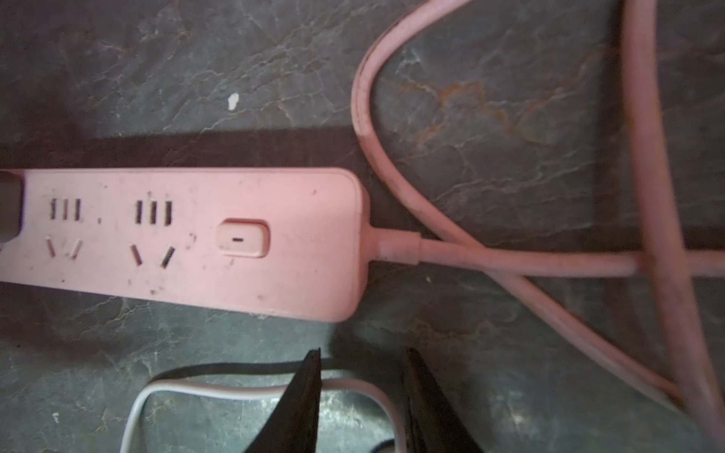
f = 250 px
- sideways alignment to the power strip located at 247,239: 0.04 meters to the left
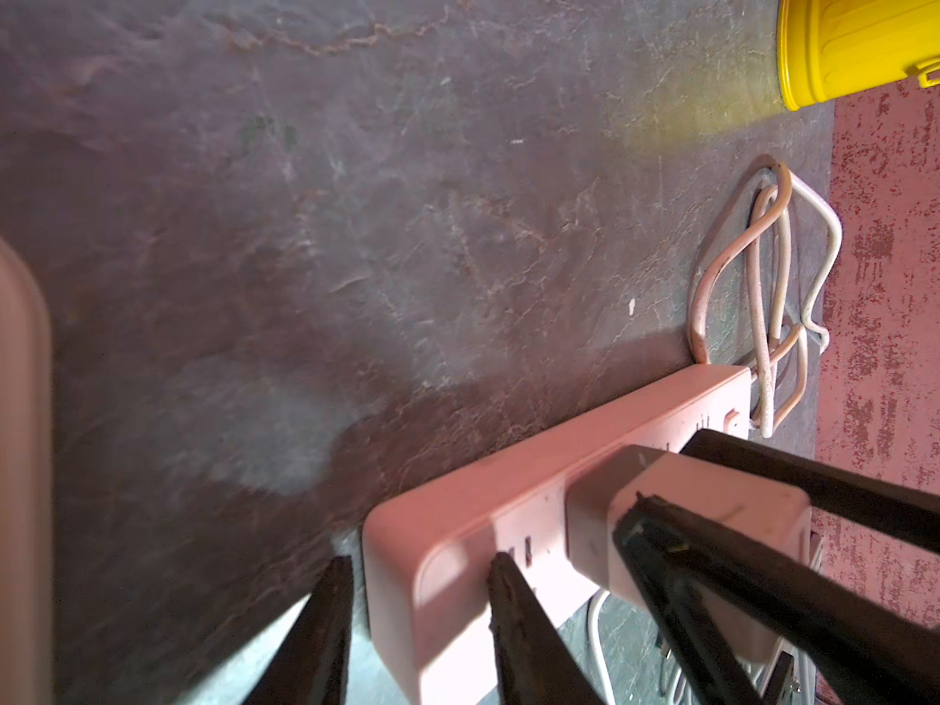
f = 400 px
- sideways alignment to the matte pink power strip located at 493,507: 0.02 meters to the right
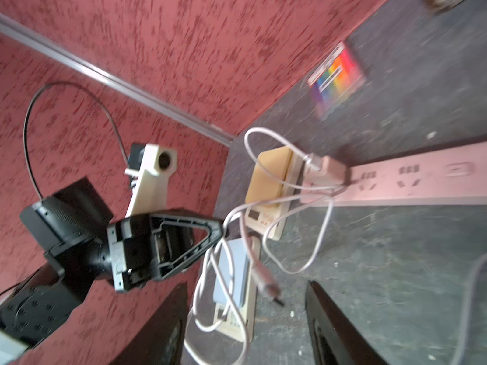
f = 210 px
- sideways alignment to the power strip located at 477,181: 0.19 meters to the right
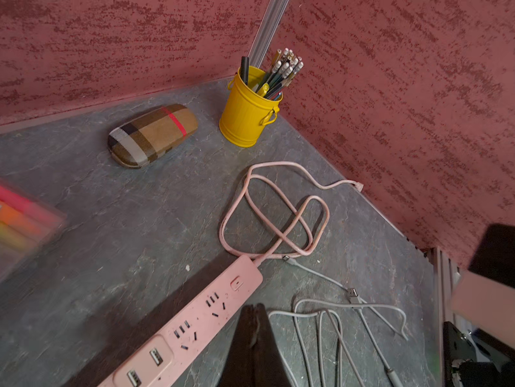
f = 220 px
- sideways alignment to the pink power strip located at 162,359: 0.07 meters to the left
